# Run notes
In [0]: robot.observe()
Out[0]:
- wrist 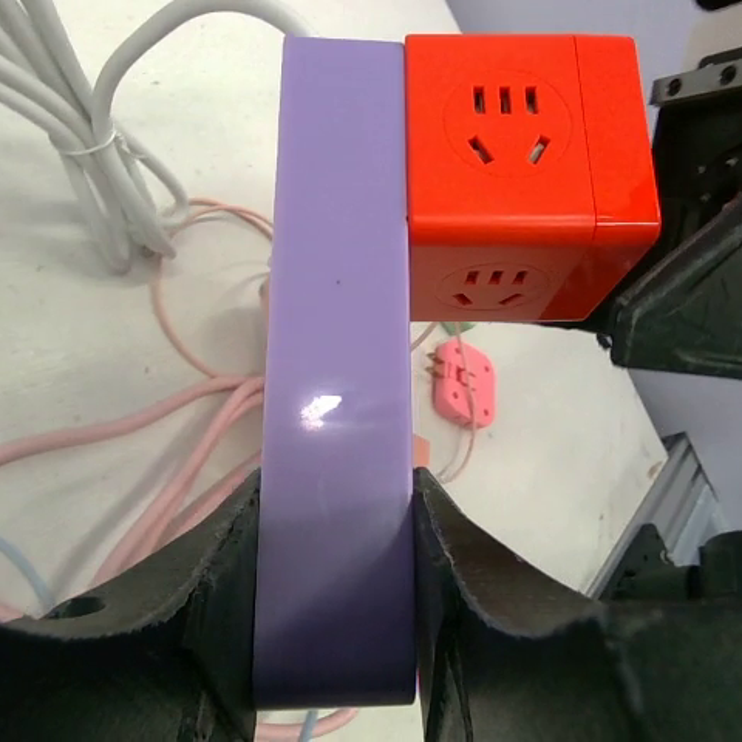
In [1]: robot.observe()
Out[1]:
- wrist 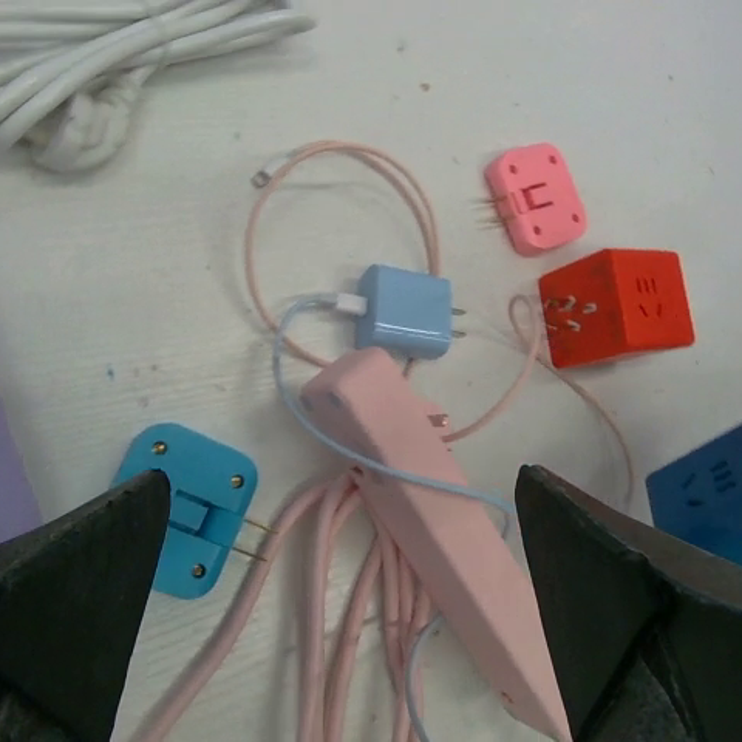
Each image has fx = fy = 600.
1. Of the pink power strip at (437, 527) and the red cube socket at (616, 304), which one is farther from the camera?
the red cube socket
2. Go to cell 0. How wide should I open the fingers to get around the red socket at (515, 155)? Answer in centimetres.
5.6 cm
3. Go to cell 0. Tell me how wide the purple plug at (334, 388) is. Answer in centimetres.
2.9 cm
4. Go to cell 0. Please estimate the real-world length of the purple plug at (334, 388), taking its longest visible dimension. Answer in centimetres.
14.5 cm
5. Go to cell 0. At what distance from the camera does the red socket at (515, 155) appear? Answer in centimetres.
13.6 cm
